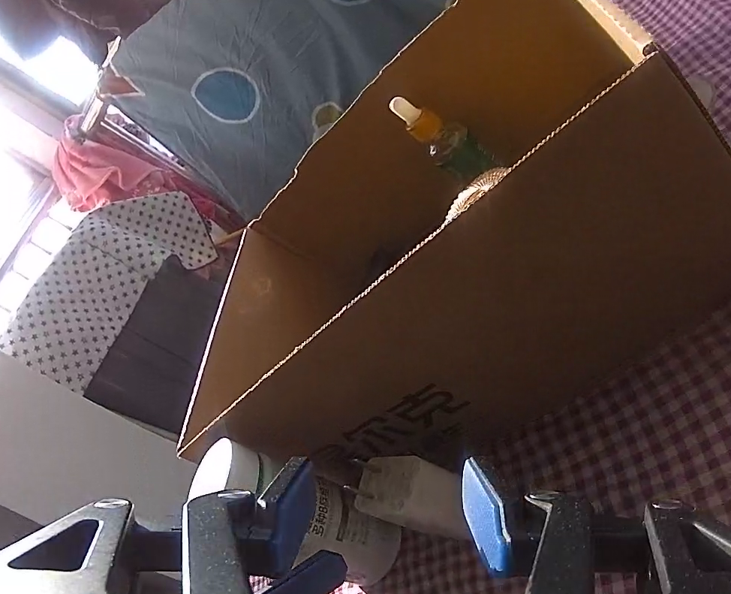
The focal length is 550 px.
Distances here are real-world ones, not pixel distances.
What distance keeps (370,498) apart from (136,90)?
1729mm

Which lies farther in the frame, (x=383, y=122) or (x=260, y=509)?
(x=383, y=122)

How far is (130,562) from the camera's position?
0.073 meters

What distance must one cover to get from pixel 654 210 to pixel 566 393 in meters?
0.098

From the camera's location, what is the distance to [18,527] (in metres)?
0.796

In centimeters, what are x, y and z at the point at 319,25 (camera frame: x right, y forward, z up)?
(-13.3, 142.5, 75.1)

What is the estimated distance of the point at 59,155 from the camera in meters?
1.784

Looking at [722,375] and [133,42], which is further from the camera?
[133,42]

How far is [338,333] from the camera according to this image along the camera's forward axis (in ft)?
0.685

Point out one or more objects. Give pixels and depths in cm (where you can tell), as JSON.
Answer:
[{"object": "gold-lidded jar", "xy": [472, 195]}, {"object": "plug", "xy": [404, 488], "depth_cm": 22.2}]

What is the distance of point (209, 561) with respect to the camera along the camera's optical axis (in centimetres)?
7.0

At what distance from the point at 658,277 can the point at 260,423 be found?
18.5 centimetres

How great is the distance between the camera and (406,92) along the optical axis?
34.4cm

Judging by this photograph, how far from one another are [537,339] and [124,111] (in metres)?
1.809

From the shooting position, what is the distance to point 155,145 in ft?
5.866

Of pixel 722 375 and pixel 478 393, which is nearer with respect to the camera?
pixel 722 375

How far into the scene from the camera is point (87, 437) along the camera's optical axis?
949 mm

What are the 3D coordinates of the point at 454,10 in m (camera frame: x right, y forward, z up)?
(0.051, 0.304, 0.173)
